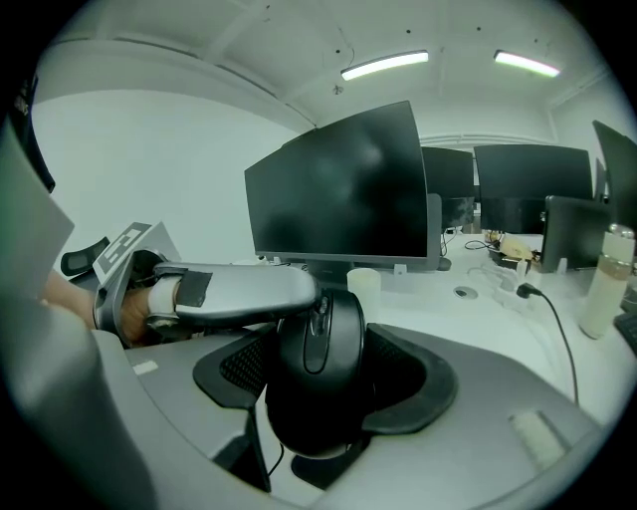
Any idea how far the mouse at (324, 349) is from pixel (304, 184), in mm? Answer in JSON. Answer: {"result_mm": 348}
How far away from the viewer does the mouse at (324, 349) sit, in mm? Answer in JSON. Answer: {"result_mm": 85}
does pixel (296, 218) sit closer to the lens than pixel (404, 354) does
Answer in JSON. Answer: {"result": false}
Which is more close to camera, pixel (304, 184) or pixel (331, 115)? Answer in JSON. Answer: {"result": "pixel (304, 184)"}
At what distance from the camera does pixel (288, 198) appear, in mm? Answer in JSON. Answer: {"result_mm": 385}
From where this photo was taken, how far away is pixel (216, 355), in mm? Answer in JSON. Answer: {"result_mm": 54}
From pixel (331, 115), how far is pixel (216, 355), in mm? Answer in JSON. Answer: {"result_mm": 4167}
